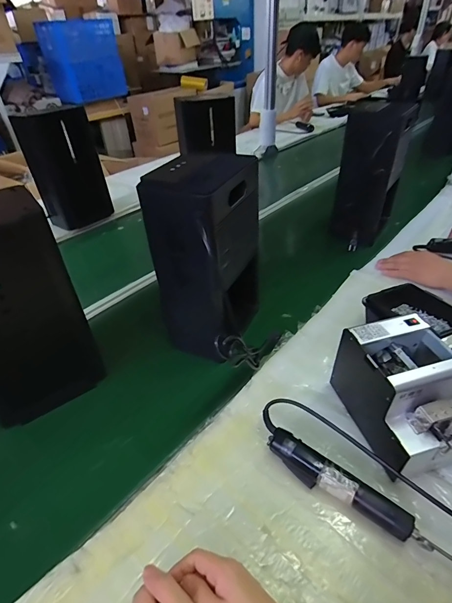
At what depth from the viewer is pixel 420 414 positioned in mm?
460

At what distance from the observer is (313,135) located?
6.974 ft

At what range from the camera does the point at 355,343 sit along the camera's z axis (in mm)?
503

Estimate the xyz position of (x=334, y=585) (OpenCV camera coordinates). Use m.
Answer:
(0.126, 0.329, 0.397)

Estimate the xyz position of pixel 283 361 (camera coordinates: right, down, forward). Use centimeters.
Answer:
(10.9, 11.4, 64.5)

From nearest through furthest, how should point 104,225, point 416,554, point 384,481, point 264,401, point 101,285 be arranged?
point 416,554, point 384,481, point 264,401, point 101,285, point 104,225

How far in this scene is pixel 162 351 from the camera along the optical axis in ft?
2.459

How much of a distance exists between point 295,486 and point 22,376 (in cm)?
45.4

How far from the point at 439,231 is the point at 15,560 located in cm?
123.5

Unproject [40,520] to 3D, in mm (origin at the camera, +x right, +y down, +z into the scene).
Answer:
(-260, 306, 479)

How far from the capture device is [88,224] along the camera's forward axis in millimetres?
1224

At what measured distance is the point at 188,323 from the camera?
25.47 inches

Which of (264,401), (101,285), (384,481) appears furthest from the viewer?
(101,285)

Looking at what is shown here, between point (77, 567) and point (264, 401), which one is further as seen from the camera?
point (264, 401)

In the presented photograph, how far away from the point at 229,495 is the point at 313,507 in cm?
11.5

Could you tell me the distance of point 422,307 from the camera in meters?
0.679

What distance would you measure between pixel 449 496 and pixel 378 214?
2.405ft

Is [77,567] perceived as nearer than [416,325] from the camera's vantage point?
Yes

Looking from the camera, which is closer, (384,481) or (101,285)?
(384,481)

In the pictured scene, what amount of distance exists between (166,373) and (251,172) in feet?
1.486

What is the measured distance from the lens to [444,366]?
0.450 m

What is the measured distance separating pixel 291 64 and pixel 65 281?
2569 mm

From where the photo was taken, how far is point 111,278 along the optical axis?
3.647ft
